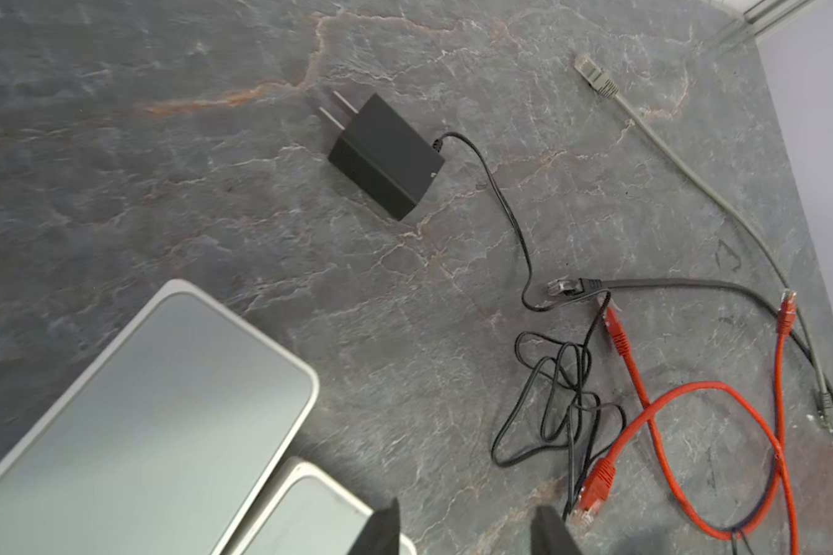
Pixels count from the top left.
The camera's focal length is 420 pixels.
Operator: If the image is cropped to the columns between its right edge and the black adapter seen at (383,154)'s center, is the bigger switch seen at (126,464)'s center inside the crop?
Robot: no
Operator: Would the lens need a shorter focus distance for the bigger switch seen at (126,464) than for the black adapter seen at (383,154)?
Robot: yes
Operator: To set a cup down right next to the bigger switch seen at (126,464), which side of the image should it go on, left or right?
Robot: left
